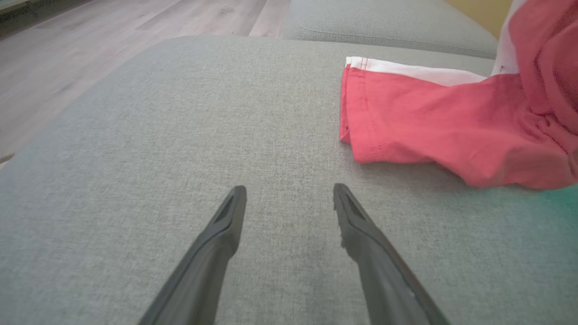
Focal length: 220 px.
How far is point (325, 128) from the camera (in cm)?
18.8
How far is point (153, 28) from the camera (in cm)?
134.9
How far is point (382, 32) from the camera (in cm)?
48.8
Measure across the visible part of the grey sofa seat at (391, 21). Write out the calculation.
Actual size ≈ 51.8 cm
Edges: (290, 12), (487, 31)
Apparent size = √((487 - 290)² + (31 - 12)²) = 198 px
